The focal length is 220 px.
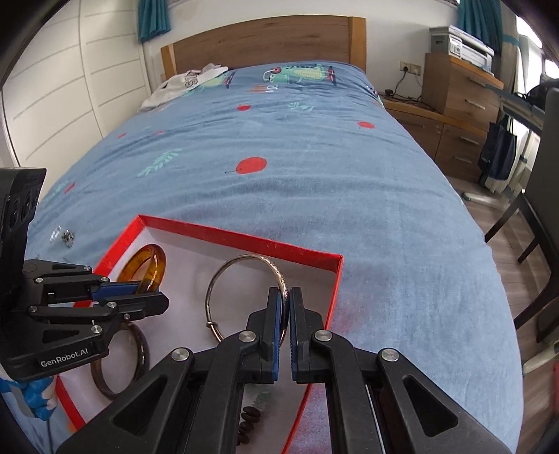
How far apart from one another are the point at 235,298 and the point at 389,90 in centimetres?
160.5

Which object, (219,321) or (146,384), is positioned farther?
(219,321)

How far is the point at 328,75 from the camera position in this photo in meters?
0.834

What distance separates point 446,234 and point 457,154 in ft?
4.627

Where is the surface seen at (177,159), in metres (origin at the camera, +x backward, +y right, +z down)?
(-0.338, -0.195, -0.143)

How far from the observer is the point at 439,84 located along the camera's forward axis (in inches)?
32.45

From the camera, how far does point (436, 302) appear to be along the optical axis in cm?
13.4

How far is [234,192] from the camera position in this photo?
244 mm

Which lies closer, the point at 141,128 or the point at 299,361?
the point at 299,361

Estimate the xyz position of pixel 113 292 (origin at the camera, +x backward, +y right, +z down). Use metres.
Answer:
(-0.122, -0.130, 0.042)

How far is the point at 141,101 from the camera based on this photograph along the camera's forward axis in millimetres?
1312

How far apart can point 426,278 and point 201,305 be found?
182 mm

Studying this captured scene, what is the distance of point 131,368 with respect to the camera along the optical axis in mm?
110

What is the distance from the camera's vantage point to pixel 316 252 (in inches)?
5.51

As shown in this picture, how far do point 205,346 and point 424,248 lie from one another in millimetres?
201

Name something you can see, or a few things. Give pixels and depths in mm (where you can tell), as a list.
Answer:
- blue patterned bedspread (297, 174): 263 mm
- dark brown bangle (139, 349)
- thin silver bangle (223, 275)
- wooden headboard (262, 42)

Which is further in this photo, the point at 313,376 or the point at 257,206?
the point at 257,206

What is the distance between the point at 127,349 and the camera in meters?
0.121
